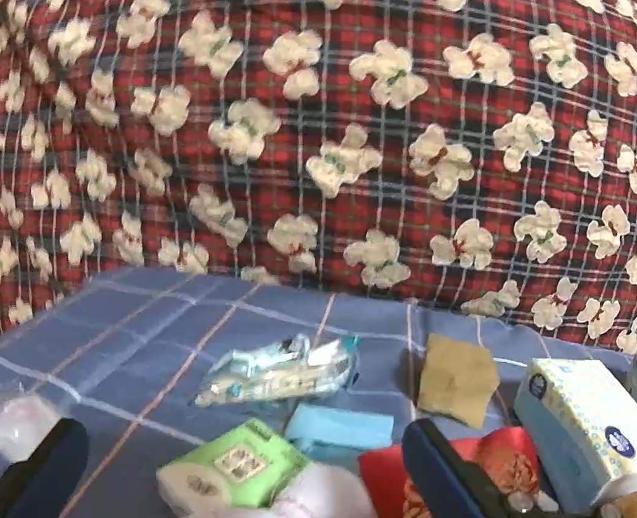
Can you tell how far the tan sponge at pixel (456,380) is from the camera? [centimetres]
24.3
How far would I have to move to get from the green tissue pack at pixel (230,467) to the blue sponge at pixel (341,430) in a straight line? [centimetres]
7.4
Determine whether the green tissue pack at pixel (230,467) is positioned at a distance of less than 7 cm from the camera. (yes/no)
No
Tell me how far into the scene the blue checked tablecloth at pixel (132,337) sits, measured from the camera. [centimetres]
29.9
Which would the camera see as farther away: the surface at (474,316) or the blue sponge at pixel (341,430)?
surface at (474,316)
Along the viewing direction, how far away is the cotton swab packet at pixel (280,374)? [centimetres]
22.9
